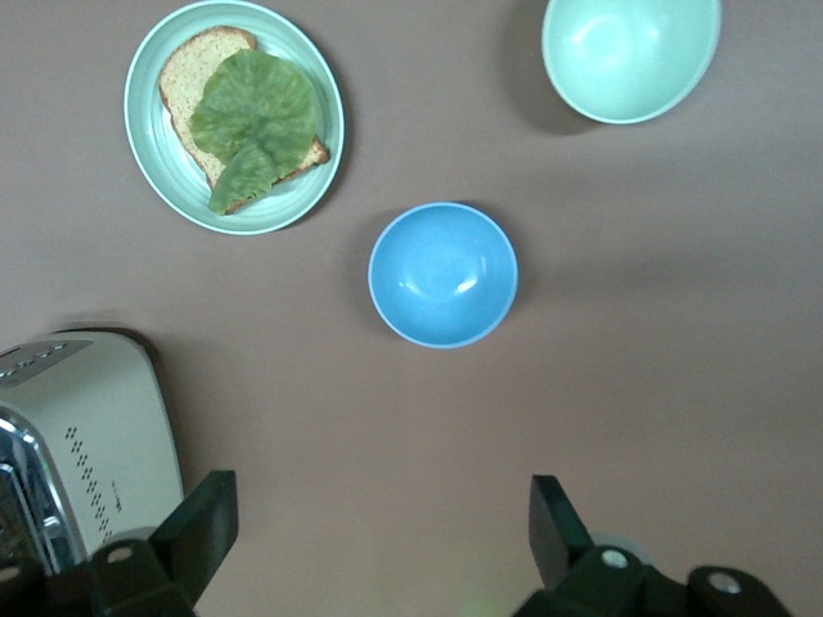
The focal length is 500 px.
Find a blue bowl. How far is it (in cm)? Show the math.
Location: (444, 262)
Opposite edges: (368, 275), (517, 275)
Span in pixels = 517 - 368 = 149 px
Real span ≈ 13.7 cm
Distance = focal length · real span / span in pixels = 500 · 13.7 / 149 = 46.0 cm
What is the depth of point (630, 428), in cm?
55.1
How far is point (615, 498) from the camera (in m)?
0.58
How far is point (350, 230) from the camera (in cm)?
49.8
